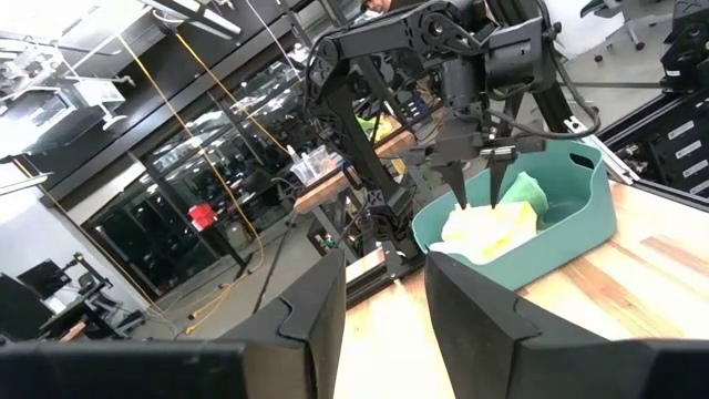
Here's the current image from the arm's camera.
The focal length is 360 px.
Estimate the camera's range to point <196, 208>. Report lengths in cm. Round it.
Roughly 433 centimetres
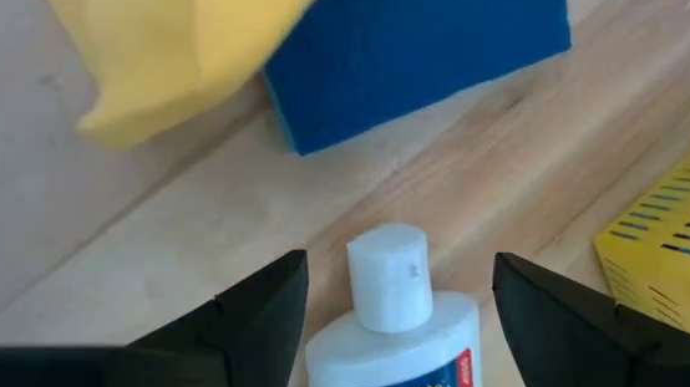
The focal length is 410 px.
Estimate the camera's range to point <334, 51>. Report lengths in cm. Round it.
Roughly 12 centimetres
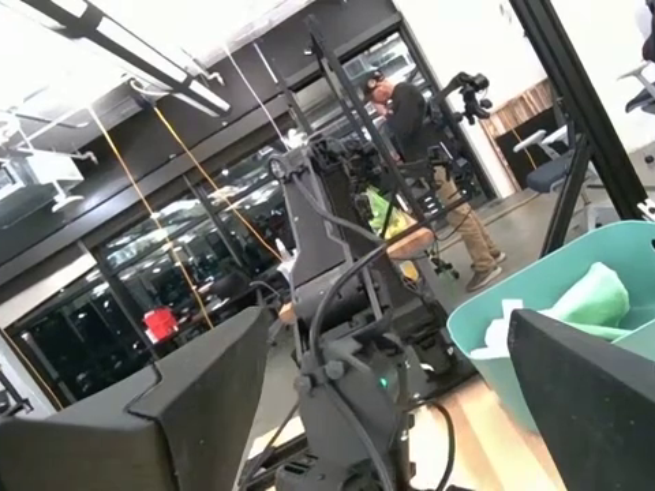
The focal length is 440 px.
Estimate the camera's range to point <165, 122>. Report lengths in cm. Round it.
Roughly 431 centimetres
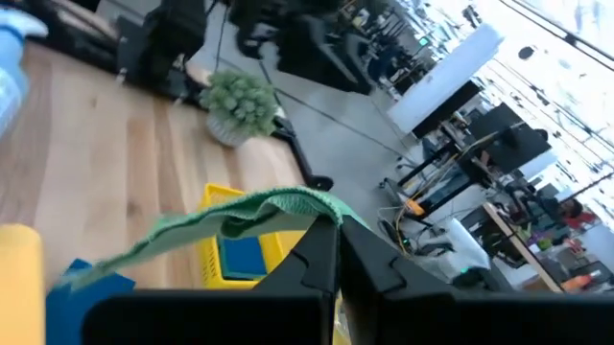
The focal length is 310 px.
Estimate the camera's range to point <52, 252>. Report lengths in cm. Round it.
Roughly 31 centimetres
